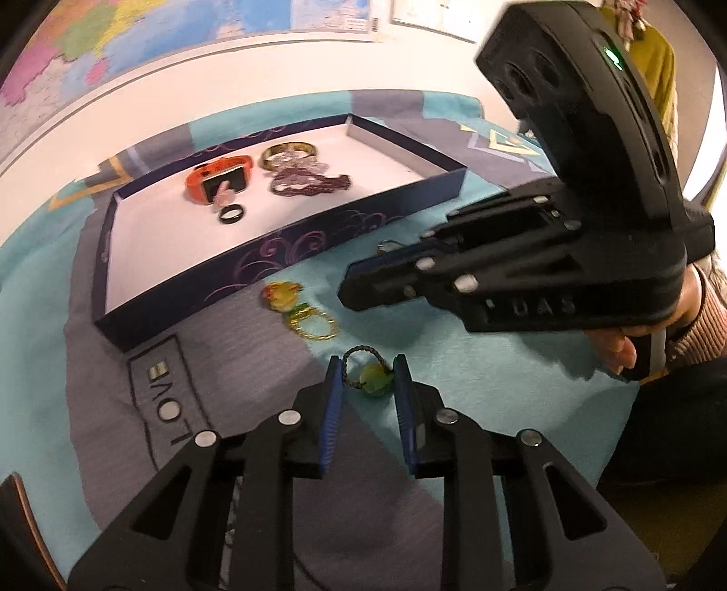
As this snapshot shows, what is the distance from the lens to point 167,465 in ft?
0.165

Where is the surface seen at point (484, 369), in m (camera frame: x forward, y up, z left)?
(0.134, -0.040, -0.062)

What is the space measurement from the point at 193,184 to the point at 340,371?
203 millimetres

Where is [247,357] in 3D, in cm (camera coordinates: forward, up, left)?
(12.9, -3.2, 6.0)

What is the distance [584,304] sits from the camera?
0.060 meters

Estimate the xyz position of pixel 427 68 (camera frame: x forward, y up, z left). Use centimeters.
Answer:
(41.5, 44.8, -12.2)

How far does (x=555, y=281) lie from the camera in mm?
65

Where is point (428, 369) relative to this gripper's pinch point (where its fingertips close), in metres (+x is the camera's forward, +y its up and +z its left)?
(0.002, -0.003, -0.031)

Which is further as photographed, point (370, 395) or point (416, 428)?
point (370, 395)

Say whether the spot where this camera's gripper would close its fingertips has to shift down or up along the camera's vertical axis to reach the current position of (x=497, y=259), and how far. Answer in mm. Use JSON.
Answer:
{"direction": "up", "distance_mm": 46}

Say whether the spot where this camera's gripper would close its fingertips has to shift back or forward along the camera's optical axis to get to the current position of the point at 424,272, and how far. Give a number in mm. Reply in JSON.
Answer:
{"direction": "back", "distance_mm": 26}

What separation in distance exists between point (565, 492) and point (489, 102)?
2.694 feet

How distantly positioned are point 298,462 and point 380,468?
0.051m

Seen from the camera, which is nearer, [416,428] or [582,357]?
[416,428]

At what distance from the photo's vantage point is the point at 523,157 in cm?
35.0

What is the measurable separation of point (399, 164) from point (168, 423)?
0.295 metres

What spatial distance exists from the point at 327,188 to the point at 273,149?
0.364ft

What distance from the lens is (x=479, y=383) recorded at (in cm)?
12.9

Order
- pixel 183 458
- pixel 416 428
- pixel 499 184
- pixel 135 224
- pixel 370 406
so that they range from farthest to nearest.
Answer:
pixel 499 184 > pixel 135 224 > pixel 370 406 > pixel 416 428 > pixel 183 458

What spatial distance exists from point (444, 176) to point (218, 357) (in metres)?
0.203

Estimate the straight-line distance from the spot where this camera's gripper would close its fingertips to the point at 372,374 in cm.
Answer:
0.9

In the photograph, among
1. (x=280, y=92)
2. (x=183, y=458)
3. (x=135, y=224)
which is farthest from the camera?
(x=280, y=92)

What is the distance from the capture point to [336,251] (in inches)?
7.14

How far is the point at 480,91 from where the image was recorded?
1.728 ft

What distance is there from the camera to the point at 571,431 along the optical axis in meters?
0.108

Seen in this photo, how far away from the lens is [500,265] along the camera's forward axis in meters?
0.085
